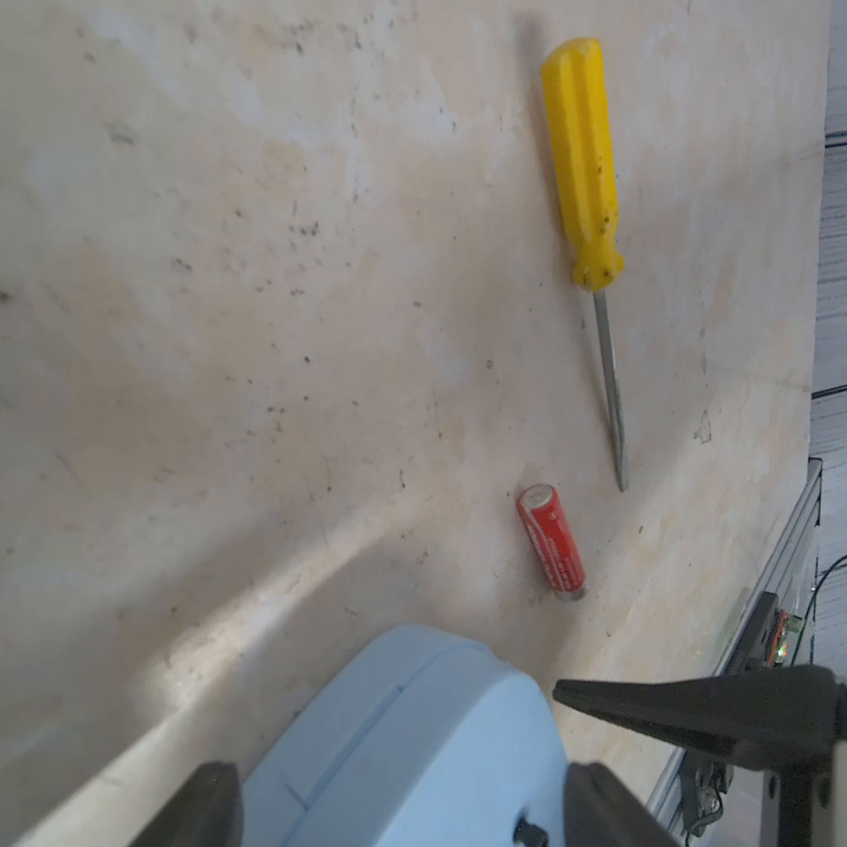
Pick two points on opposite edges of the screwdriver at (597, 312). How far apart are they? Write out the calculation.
True span ≈ 15.3 cm
Opposite edges: (569, 40), (616, 482)
Apparent span = √((616 - 569)² + (482 - 40)²) = 444 px
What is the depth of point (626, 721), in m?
0.173
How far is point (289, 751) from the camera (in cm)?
12.0
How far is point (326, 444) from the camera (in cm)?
12.3
